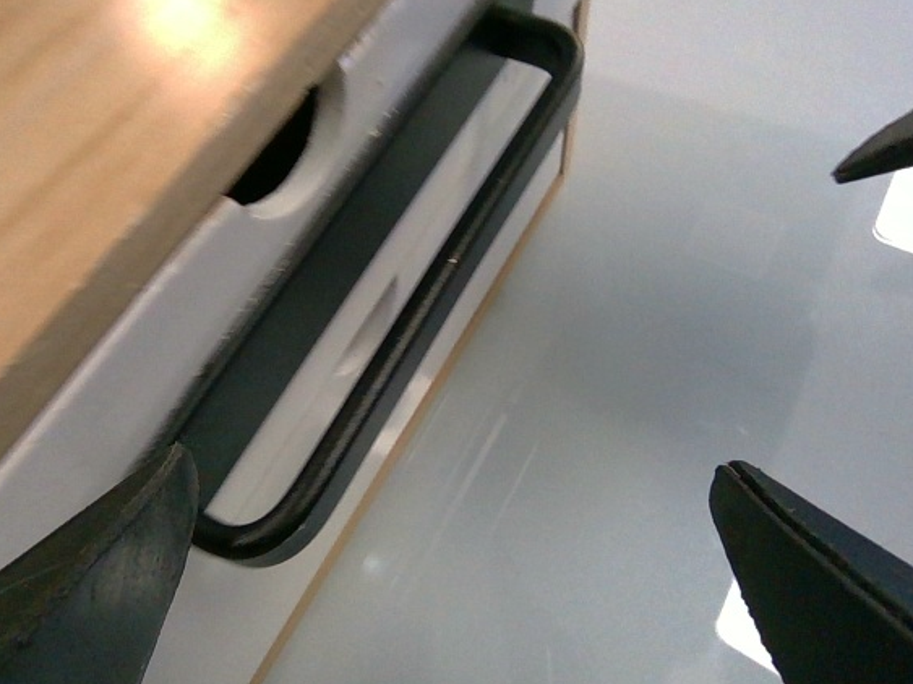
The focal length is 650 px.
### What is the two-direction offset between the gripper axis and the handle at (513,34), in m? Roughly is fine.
0.03 m right, 0.05 m up.

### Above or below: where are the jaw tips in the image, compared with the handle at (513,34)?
Below.

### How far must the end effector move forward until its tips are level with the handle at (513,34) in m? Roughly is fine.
0.12 m.

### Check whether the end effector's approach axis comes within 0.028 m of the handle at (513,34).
No.

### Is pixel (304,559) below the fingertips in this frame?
Yes.

